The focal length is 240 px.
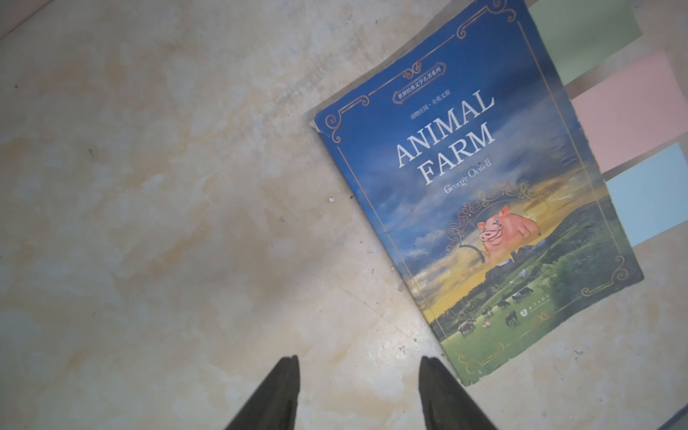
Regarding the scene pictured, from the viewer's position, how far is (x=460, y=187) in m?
0.162

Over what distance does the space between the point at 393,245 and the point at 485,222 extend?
66mm

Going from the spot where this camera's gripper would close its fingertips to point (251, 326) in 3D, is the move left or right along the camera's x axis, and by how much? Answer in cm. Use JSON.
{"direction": "left", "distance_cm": 6.6}

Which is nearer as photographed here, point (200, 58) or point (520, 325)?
point (200, 58)

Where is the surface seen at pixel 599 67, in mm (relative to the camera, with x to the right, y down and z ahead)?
(179, -100, 169)

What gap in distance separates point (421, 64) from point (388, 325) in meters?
0.163

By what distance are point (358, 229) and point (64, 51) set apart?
211 mm

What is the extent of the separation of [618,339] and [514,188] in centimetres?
14.3

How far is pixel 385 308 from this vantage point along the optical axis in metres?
0.171

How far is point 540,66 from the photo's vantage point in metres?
0.150

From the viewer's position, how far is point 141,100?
0.501ft

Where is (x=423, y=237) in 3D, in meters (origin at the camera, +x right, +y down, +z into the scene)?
(0.053, 0.012, 0.166)

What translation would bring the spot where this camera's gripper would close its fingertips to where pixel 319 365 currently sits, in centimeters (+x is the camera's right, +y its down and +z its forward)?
(-1.9, 4.7, 7.5)

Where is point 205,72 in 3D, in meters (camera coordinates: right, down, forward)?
(-0.091, -0.088, 0.154)

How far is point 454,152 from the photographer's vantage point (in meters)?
0.157

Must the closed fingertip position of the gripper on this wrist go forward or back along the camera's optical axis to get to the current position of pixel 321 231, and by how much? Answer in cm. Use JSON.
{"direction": "forward", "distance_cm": 7.0}

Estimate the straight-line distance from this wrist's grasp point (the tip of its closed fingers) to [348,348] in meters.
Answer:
0.084

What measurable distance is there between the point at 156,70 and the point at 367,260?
17.9 cm

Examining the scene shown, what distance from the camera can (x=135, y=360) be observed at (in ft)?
0.532

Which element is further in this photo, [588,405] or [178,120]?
[588,405]

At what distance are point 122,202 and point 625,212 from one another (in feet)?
1.141

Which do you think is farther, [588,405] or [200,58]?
[588,405]

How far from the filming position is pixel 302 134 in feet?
0.526

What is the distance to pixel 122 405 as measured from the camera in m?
0.163

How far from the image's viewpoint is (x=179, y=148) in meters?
0.156
